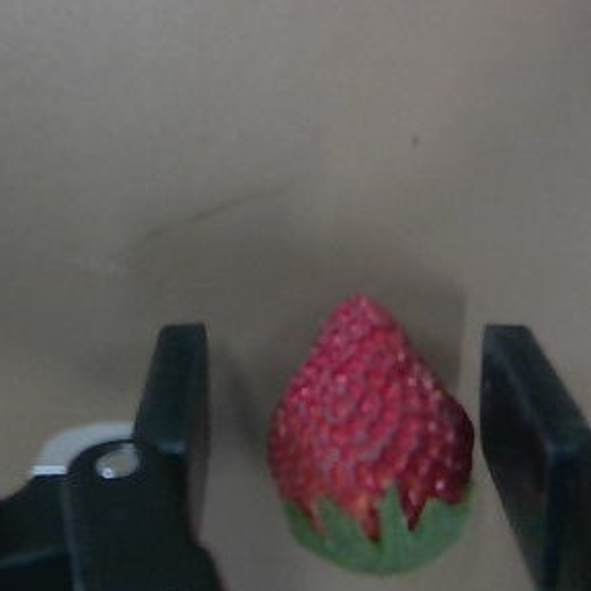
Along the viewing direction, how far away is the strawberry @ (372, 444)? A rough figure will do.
13 cm
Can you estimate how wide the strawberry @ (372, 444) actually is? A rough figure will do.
3 cm
